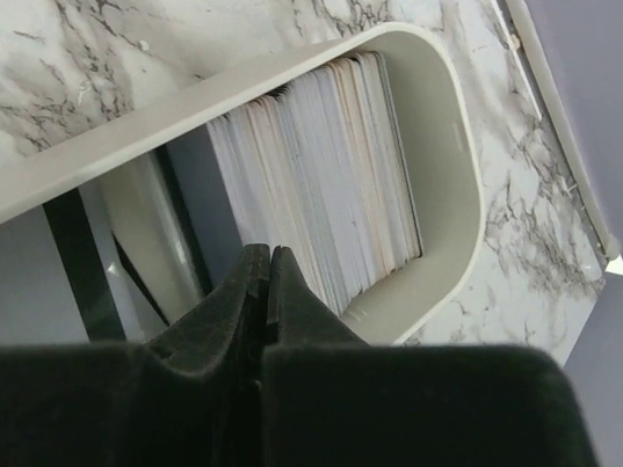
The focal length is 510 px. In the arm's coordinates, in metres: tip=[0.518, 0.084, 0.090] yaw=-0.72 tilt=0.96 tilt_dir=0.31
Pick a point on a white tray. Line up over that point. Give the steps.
White tray: at (448, 203)
Spot straight below the gripper: (208, 236)
Error right in the picture ≈ 0.086 m
Error up in the picture ≈ 0.009 m
Picture right, in the arm's axes = (cos(yaw), sin(yaw)) = (cos(-0.72), sin(-0.72)) = (0.752, -0.659)
Picture up, in the arm's axes = (-sin(yaw), cos(yaw)) = (0.659, 0.752)
Move = error right × picture right + error up × picture up = 0.086 × (0.752, -0.659) + 0.009 × (0.659, 0.752) = (0.071, -0.050) m
Goal = tip + move = (0.518, 0.084) + (0.071, -0.050) = (0.589, 0.034) m
Distance to move = √(0.071² + (-0.050)²) = 0.087 m
Already lined up (within 0.02 m)? 0.087 ≥ 0.02, so no
